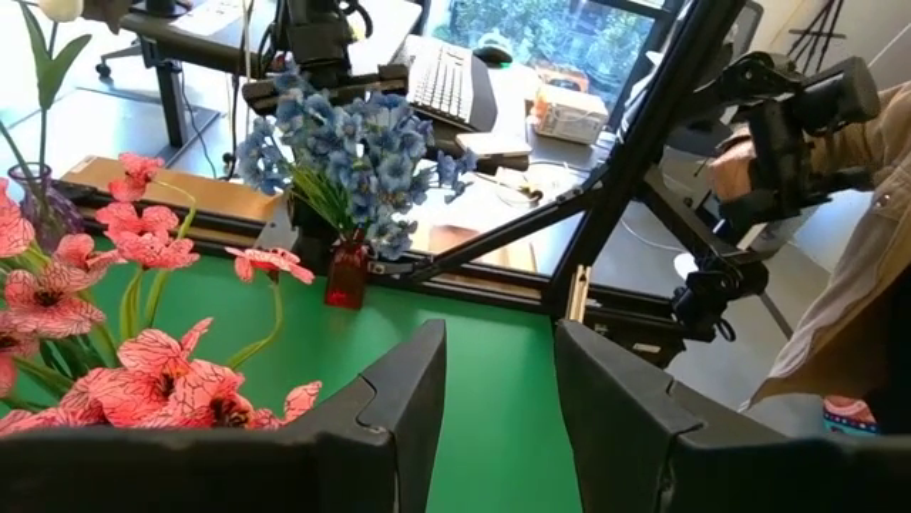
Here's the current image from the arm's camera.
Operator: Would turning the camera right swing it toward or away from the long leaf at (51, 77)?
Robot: away from
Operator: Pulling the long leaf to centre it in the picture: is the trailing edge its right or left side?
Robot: left
